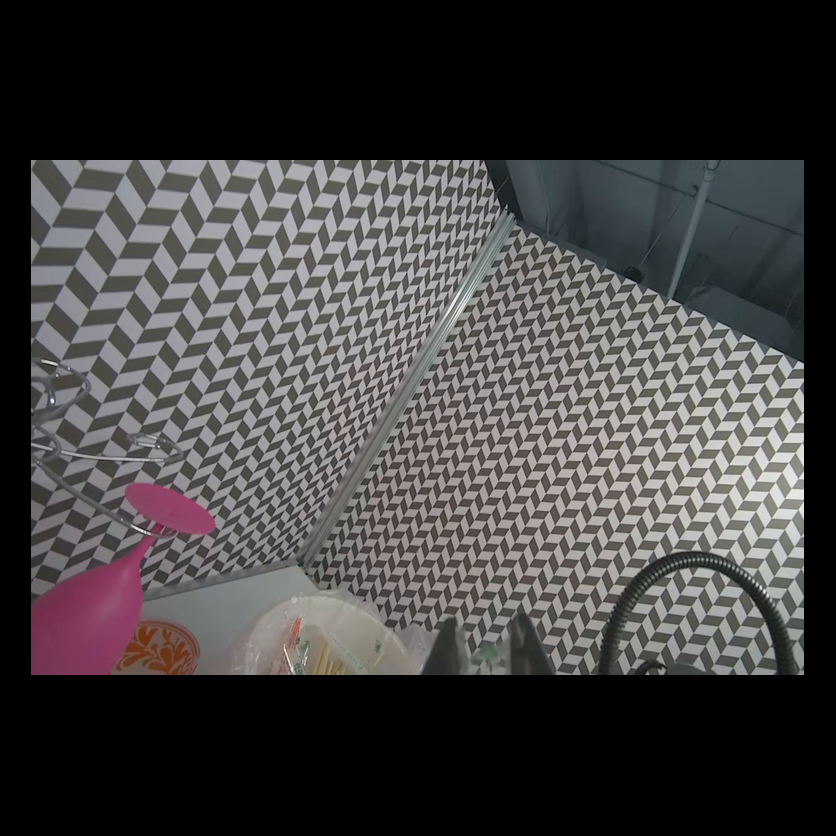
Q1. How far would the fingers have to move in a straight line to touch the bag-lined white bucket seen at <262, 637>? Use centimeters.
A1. 38.8 cm

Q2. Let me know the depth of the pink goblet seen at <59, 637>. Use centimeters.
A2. 30.0 cm

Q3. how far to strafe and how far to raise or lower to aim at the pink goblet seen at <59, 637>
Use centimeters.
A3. 33.6 cm left; 19.8 cm down

